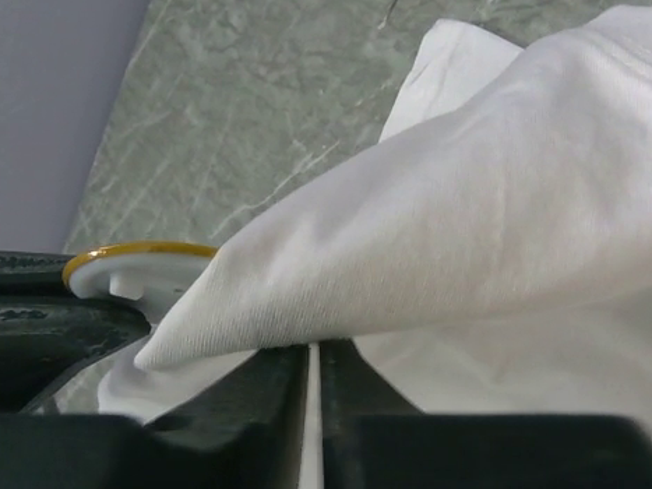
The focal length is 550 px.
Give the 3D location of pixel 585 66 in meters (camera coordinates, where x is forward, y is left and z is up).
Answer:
(0.181, -0.086, 0.059)

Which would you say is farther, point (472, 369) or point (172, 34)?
point (172, 34)

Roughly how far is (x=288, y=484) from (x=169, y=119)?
397 mm

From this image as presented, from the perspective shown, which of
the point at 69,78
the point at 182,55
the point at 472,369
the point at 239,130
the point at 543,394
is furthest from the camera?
the point at 69,78

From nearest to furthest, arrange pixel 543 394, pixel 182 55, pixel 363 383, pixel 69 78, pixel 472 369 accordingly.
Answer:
pixel 363 383
pixel 543 394
pixel 472 369
pixel 182 55
pixel 69 78

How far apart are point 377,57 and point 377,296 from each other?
0.197 meters

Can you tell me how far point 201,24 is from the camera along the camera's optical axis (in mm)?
418

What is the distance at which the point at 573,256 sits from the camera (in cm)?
15.3

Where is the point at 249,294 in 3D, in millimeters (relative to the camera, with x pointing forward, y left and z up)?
(112, 16, -10)

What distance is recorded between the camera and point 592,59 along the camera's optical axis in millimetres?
180

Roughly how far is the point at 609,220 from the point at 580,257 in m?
0.013

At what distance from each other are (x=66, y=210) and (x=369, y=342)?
0.457m

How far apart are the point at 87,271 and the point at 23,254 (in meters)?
0.016

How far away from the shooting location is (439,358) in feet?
0.773

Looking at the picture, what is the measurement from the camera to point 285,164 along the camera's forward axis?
0.333 m

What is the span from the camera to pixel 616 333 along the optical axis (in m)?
0.187

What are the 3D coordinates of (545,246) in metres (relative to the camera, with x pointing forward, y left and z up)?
(0.152, -0.061, -0.001)

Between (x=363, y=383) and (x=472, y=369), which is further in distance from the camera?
(x=472, y=369)

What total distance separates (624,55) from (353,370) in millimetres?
149

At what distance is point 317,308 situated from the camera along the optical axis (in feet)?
0.376

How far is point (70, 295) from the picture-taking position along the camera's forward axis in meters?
0.119

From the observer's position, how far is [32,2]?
0.471 m

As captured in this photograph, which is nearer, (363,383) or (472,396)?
(363,383)
